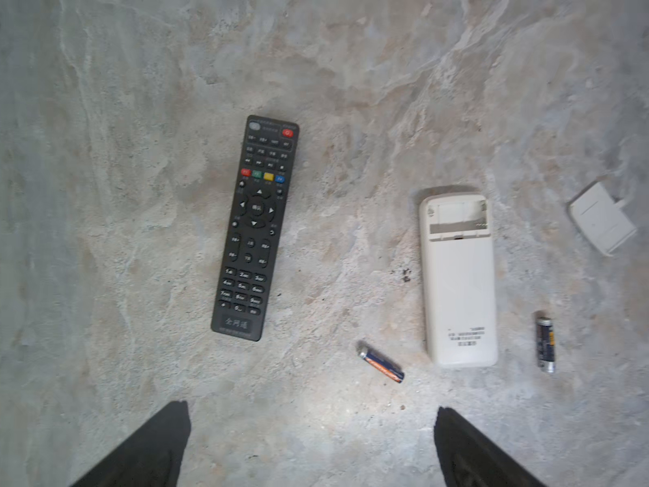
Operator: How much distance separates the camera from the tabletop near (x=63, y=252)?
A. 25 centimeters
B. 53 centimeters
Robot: A
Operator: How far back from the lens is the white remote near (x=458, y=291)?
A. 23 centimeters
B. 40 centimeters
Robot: A
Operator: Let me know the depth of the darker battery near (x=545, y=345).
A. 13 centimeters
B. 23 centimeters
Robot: B
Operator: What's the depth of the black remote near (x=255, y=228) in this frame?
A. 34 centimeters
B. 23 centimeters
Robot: B
